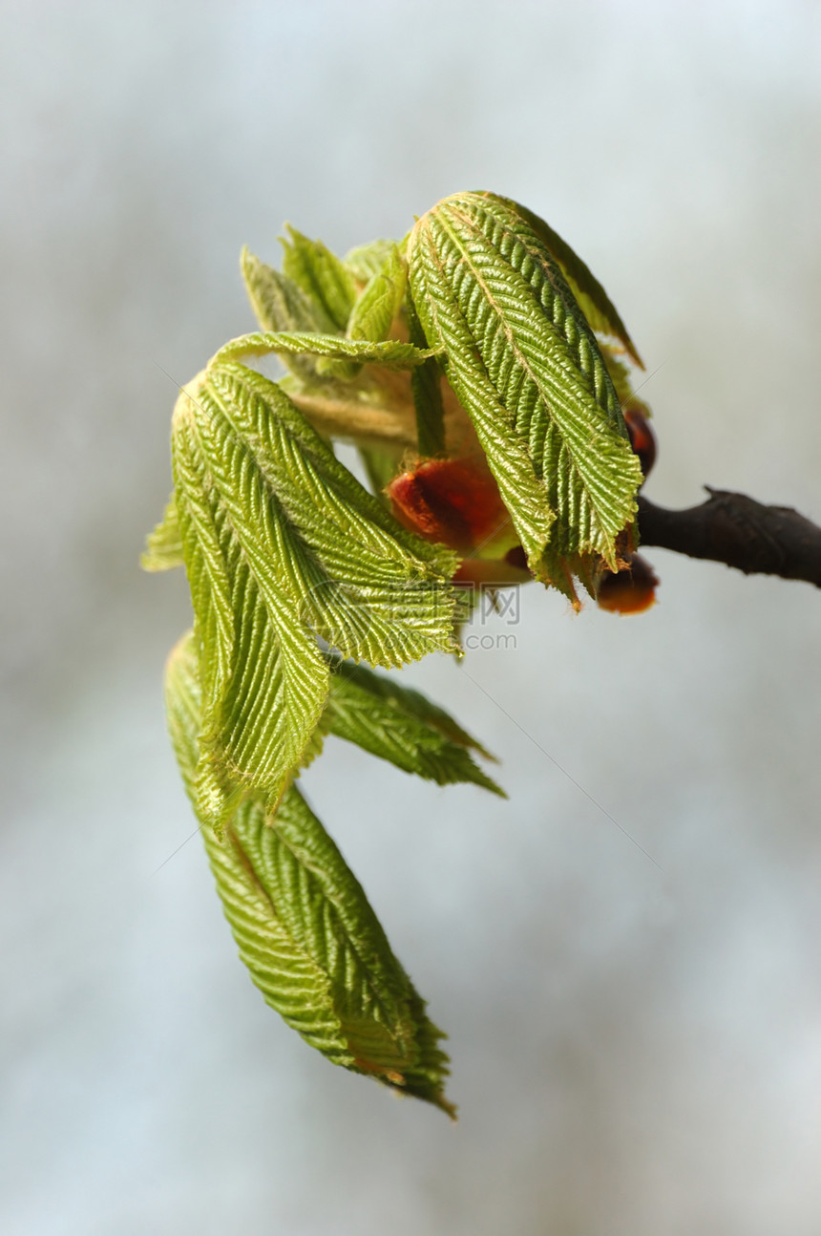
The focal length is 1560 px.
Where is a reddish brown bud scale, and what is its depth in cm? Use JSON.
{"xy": [450, 503], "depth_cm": 17.1}
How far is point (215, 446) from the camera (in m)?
0.167
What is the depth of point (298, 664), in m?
0.159
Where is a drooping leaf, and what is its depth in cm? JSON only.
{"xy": [310, 925], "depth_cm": 17.4}
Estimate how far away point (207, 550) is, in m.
0.167
